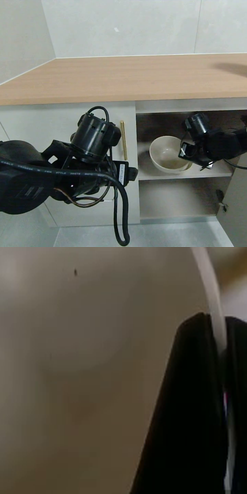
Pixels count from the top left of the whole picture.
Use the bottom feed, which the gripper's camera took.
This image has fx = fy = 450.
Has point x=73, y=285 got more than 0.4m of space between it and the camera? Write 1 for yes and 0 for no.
0

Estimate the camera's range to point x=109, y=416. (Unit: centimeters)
18.5cm.

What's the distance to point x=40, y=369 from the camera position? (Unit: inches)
7.9in.

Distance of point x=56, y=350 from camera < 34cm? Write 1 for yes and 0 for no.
1

